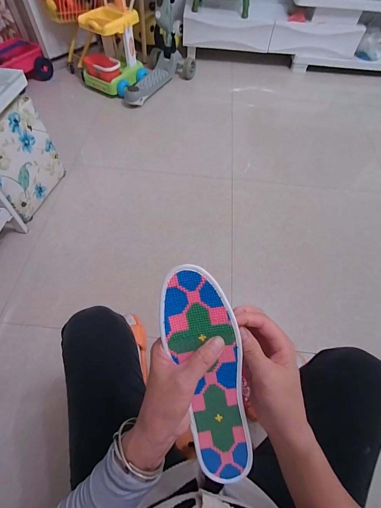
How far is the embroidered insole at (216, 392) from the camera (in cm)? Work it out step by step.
Opposite edges: (178, 266), (243, 477)
Real size ≈ 22.1 cm
Size in pixels = sqrt((243 - 178)^2 + (477 - 266)^2) = 221 px
Focal length ≈ 260 px
Distance from the camera = focal length * real size / size in pixels = 260 * 22.1 / 221 = 26.0 cm
